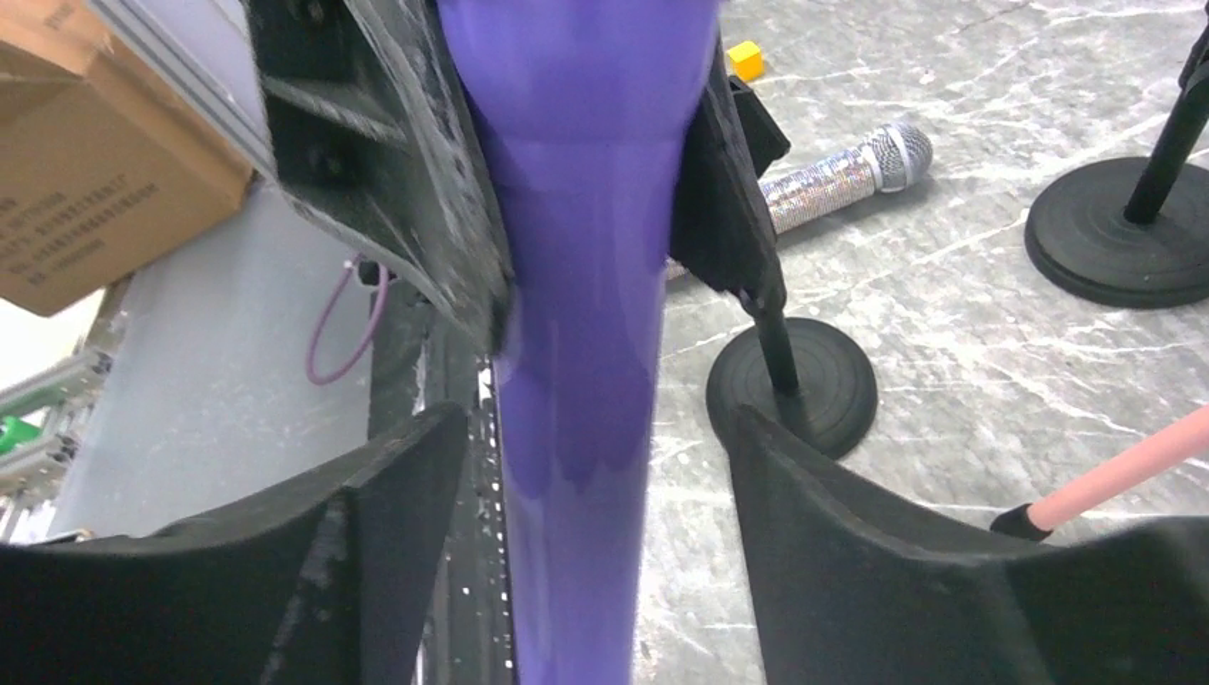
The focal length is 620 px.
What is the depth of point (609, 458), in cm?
12.1
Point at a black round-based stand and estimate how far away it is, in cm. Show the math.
Position in the image: (833, 377)
Edge pixels: (708, 381), (876, 391)
Size in pixels = √((876 - 708)² + (391 - 381)²) = 168 px
True size ≈ 10.8 cm
Distance from the camera = focal length · true size / size in pixels = 620 · 10.8 / 168 = 39.9 cm
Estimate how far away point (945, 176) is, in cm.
47.1
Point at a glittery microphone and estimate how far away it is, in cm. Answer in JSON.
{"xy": [883, 164], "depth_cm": 44.8}
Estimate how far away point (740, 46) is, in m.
0.61
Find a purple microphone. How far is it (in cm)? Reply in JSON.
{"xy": [580, 70], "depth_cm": 8.7}
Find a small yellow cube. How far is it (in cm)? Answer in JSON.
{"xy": [744, 56], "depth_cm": 60.4}
